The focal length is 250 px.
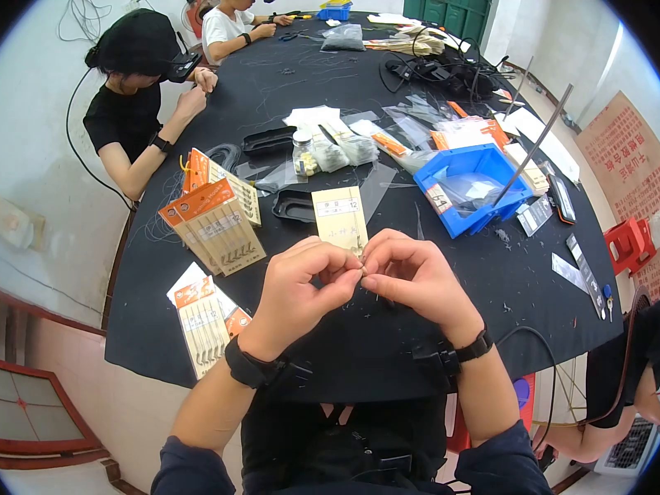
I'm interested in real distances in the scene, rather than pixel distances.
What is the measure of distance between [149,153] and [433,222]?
0.584 metres

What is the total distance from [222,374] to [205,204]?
0.644 feet

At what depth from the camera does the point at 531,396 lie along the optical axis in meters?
0.485

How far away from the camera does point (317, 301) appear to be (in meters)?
0.225

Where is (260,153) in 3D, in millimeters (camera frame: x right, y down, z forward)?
(-133, -185, 457)

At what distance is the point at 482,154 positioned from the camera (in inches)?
14.91

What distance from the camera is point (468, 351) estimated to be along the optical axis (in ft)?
0.748

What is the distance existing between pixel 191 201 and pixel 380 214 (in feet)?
0.910

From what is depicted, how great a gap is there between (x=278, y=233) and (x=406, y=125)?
0.361 m

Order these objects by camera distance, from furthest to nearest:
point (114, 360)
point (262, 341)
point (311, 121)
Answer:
point (311, 121), point (114, 360), point (262, 341)

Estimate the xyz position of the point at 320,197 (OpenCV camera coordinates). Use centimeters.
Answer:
(-1.3, -7.1, 35.5)

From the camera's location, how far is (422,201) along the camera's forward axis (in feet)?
1.333

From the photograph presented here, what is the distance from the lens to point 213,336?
31.1 centimetres

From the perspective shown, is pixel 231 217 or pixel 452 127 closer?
pixel 231 217

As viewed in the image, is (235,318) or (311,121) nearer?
(235,318)

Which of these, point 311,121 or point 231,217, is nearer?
point 231,217

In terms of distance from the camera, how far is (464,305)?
23.2cm

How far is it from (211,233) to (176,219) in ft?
0.171

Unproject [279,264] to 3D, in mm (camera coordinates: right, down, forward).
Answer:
(-44, 15, 220)

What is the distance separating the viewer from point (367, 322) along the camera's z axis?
323mm

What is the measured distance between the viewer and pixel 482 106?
0.565 m

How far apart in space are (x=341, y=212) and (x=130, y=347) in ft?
1.320

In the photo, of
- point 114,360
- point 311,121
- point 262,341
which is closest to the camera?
point 262,341
